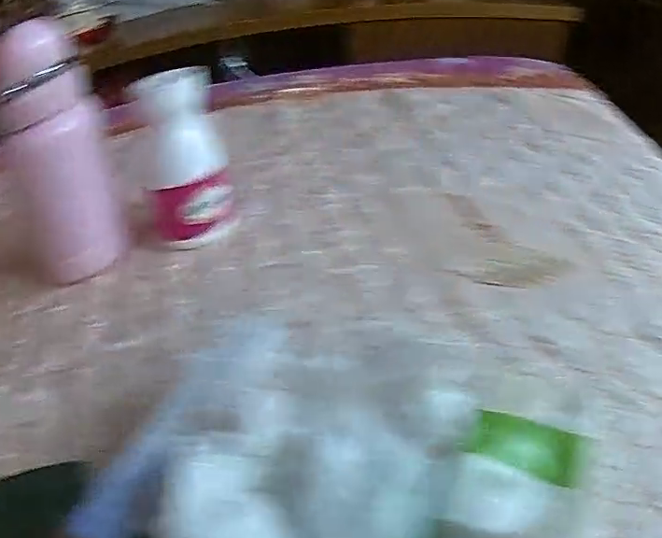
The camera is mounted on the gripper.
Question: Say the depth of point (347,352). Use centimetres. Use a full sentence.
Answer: Relative to the camera, point (347,352) sits at a depth of 27.1 cm.

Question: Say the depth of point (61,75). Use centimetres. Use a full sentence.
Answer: Relative to the camera, point (61,75) sits at a depth of 30.0 cm.

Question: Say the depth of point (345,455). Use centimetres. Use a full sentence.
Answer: Relative to the camera, point (345,455) sits at a depth of 15.4 cm.

